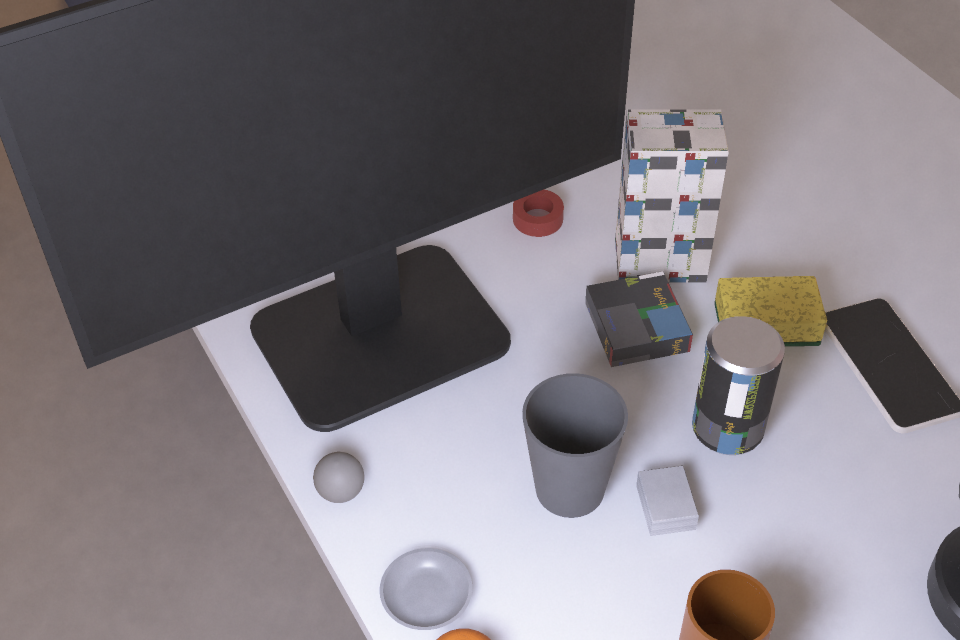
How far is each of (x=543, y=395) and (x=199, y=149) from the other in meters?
0.348

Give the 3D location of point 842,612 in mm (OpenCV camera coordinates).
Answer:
(298, 240, 1065)

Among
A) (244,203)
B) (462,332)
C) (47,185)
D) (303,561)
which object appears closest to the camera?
(47,185)

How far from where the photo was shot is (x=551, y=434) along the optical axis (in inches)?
44.76

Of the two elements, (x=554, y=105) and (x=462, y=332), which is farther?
(x=462, y=332)

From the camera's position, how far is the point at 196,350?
81.58 inches

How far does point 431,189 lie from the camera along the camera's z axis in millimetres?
1164

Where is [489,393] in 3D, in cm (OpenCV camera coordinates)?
(0.9, 6.9, 122.4)

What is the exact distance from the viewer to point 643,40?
1.591 m

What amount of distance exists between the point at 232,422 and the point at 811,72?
992 mm

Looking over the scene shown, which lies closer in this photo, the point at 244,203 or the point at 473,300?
the point at 244,203

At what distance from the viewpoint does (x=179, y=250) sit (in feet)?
3.487

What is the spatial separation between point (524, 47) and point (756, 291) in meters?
0.344

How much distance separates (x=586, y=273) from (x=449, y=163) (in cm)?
23.9

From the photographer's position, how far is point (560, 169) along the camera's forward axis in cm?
123.5

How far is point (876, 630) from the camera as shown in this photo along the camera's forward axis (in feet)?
3.457

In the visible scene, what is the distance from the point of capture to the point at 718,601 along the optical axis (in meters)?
1.029
